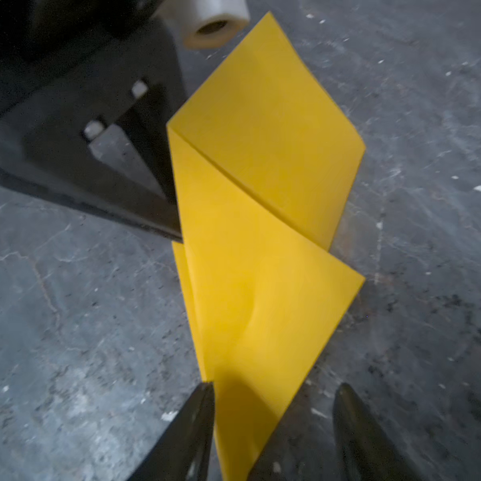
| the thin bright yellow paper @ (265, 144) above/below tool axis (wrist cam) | up by 69 millimetres |
